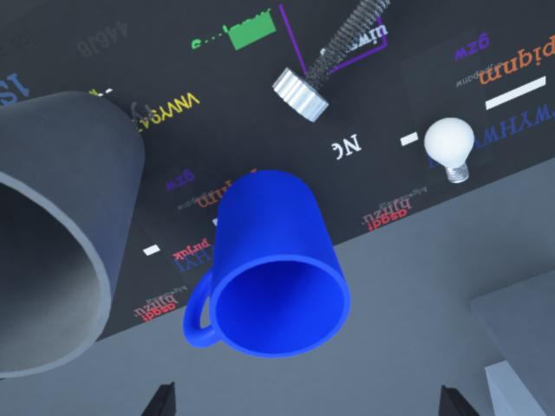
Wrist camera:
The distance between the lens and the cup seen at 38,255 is 176 millimeters.
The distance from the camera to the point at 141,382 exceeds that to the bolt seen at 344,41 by 1604 millimeters.
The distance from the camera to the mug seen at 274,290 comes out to 224 millimeters.
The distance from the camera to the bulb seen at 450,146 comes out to 202 millimeters.
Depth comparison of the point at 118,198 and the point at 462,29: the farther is the point at 462,29.
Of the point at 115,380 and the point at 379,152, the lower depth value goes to the point at 379,152.
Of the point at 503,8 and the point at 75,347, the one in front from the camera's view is the point at 75,347.
